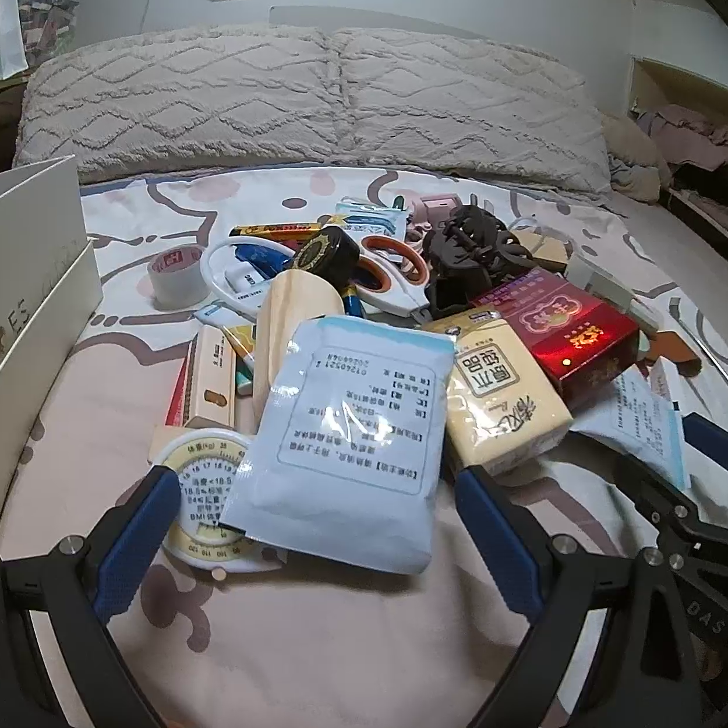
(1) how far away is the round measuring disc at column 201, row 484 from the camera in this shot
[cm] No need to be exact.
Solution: 12 centimeters
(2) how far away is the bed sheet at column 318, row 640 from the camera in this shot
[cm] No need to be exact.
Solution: 10 centimeters
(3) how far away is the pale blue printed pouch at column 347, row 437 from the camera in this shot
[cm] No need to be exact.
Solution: 12 centimeters
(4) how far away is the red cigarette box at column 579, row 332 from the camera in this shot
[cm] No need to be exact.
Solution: 13 centimeters
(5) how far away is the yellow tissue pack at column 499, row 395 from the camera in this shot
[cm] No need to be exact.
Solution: 13 centimeters
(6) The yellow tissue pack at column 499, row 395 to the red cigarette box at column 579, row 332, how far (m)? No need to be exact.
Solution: 0.06 meters
